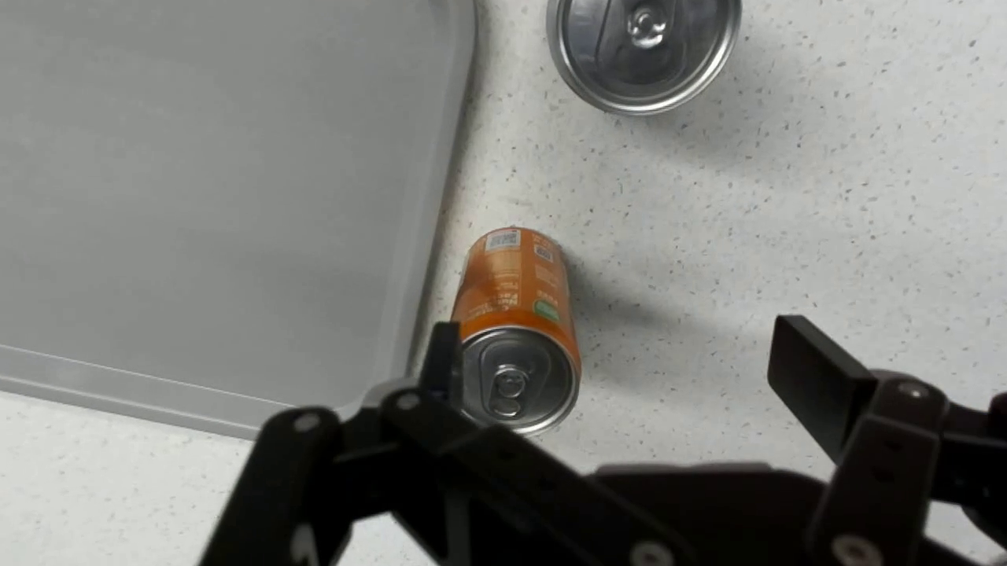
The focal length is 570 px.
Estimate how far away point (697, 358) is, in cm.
33.9
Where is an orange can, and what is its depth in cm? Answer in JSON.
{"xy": [512, 303], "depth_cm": 22.7}
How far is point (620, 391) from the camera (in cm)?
35.1
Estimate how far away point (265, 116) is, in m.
0.280
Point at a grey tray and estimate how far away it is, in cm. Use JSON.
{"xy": [229, 128], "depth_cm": 28.3}
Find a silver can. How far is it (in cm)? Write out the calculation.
Position in the image: (641, 49)
Opposite edges: (553, 57), (727, 57)
Size in the image = 727 - 553 = 174 px
True size ≈ 5.2 cm
Depth = focal length × true size / size in the image = 570 × 5.2 / 174 = 17.0 cm
